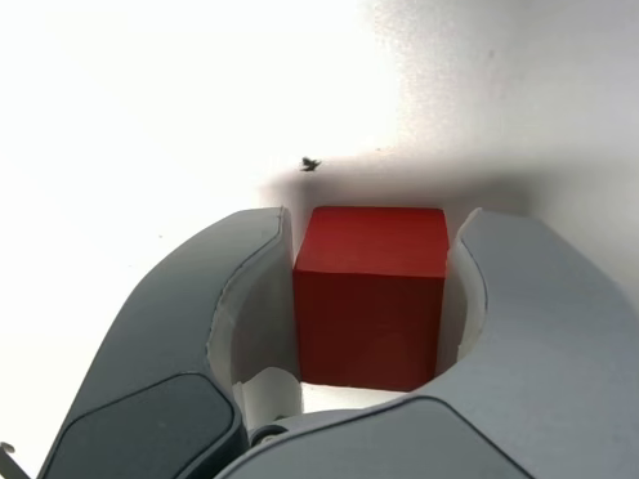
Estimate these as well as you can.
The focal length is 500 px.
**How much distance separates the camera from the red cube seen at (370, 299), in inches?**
4.7 in

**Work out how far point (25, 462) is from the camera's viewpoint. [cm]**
26.8 cm

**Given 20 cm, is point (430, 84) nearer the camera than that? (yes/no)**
yes

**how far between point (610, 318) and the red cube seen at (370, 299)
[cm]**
5.5 cm

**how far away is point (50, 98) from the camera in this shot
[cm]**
15.6 cm

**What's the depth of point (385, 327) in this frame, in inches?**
4.8 in

